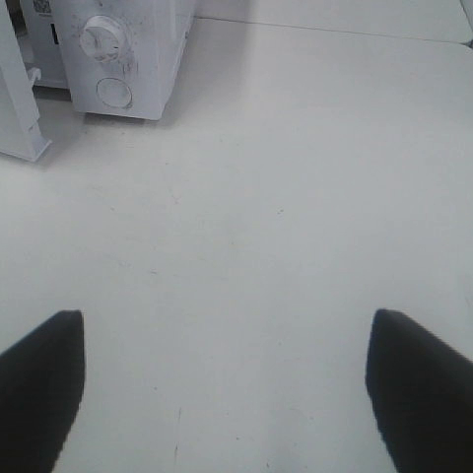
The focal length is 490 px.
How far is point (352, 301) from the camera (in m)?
0.408
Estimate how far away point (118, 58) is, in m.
0.463
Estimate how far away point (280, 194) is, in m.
0.480
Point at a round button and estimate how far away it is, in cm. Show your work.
Position in the image: (113, 91)
Edges: (98, 93), (131, 93)
Size in the image = 131 - 98 = 33 px
Real size ≈ 3.4 cm
Depth = focal length · real size / size in the image = 490 · 3.4 / 33 = 50.5 cm
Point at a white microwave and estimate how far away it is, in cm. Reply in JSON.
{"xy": [113, 51], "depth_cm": 44.0}
